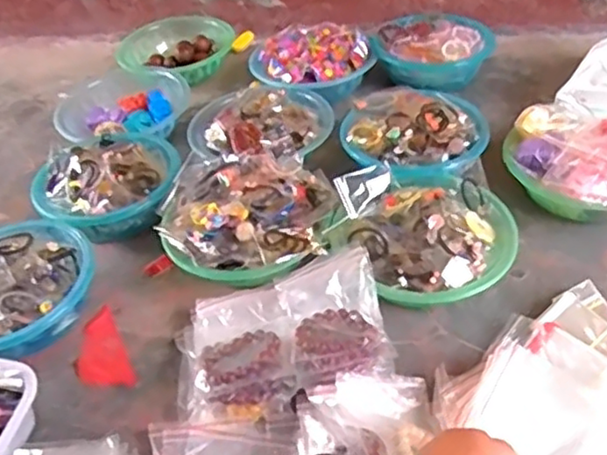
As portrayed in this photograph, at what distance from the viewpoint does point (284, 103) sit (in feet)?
3.707

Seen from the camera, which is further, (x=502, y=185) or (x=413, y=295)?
(x=502, y=185)

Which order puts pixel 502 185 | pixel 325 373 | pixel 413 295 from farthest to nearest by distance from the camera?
pixel 502 185 → pixel 413 295 → pixel 325 373

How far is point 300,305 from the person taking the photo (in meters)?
0.840

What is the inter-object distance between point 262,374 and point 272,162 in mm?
344

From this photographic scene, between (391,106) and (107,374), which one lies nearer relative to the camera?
(107,374)

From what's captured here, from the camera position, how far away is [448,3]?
53.74 inches

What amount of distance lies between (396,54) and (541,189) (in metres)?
0.427

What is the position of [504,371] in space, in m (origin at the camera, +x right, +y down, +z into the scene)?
(0.219, 0.157, 0.725)

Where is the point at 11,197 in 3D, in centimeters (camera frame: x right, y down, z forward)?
(-49.5, -5.1, 113.9)

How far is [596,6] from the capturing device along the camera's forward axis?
131.4 cm

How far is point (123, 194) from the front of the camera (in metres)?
1.033

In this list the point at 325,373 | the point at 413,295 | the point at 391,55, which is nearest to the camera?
the point at 325,373

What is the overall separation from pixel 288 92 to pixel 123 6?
1.965 ft

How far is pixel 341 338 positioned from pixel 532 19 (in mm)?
909

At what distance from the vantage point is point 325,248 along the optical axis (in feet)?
2.823

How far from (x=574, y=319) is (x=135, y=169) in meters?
0.677

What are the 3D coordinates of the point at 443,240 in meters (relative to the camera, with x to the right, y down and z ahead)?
(0.184, 0.017, 0.874)

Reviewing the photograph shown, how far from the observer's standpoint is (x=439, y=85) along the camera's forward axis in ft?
3.994

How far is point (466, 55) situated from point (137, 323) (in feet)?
2.457

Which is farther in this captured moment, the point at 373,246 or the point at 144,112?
the point at 144,112

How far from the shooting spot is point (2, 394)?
2.541 ft

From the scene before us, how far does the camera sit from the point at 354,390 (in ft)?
2.442
